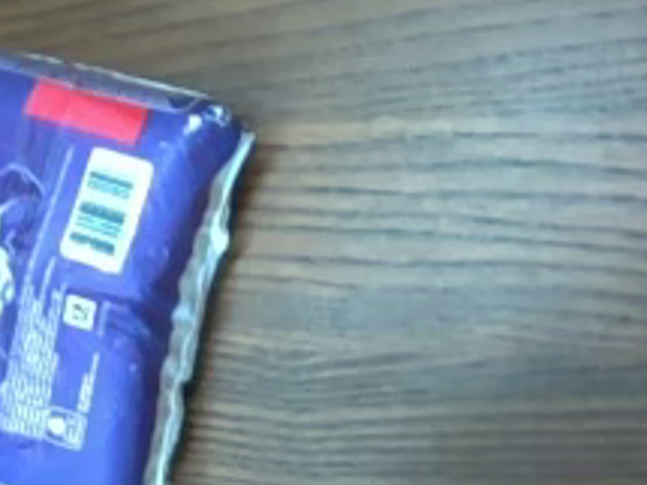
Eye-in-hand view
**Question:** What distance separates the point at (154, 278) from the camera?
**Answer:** about 0.277 m

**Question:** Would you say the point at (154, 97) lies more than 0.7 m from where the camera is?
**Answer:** no

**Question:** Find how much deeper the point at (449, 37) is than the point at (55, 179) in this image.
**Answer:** about 0.042 m

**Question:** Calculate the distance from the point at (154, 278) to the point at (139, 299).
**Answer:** about 0.007 m

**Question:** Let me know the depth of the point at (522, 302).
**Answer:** about 0.311 m

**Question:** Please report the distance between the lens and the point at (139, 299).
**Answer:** about 0.275 m

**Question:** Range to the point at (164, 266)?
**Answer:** about 0.278 m

